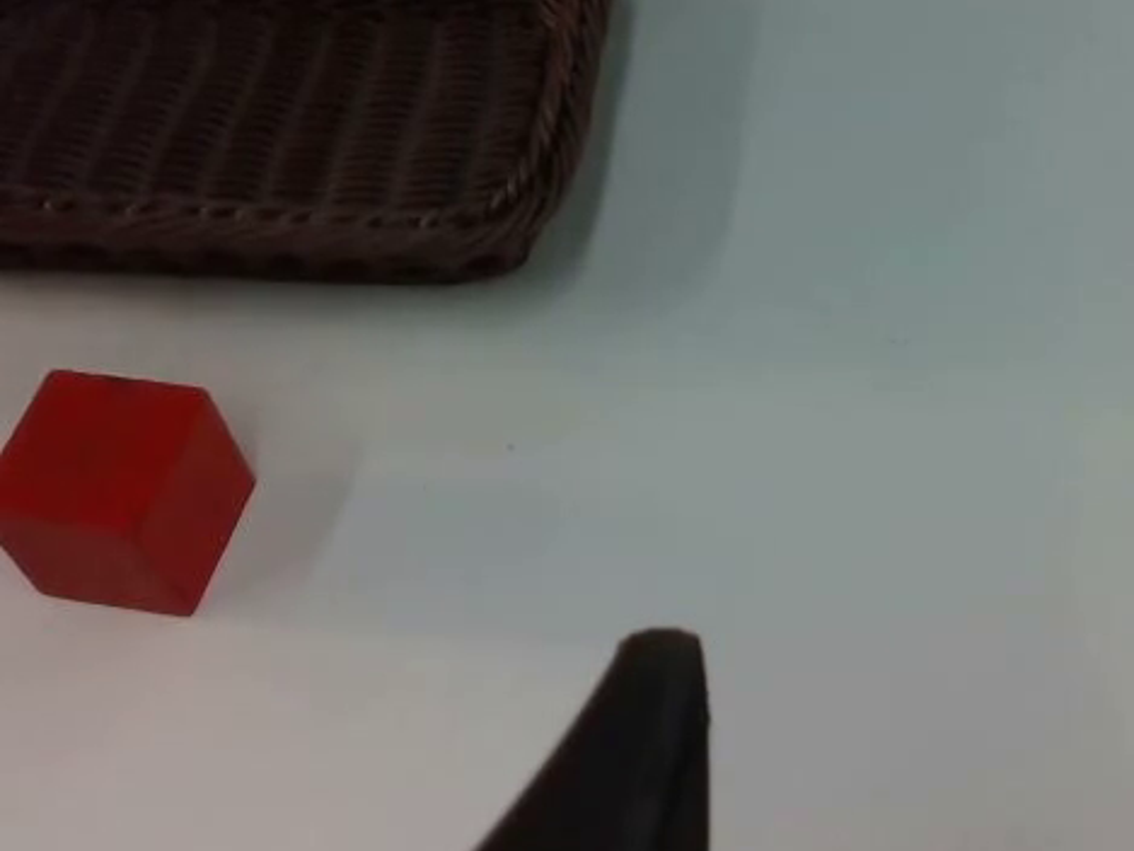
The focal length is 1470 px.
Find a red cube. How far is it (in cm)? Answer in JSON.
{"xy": [122, 489], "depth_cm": 40.3}
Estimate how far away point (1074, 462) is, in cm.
45.7
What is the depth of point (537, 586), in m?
0.435
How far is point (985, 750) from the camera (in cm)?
39.9
